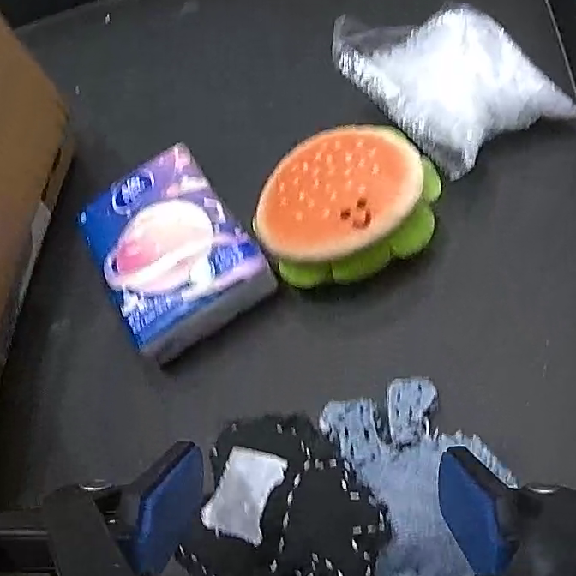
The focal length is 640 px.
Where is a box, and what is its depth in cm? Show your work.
Pixel: (180, 265)
Edges: (110, 293), (229, 214)
Apparent size = sqrt((229 - 110)^2 + (293 - 214)^2) = 143 px
Physical size: about 4.8 cm
Distance from the camera = focal length * physical size / apparent size = 640 * 4.8 / 143 = 21.5 cm
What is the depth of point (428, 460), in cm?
17.0
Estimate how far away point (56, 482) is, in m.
0.20
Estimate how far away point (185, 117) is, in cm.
26.9
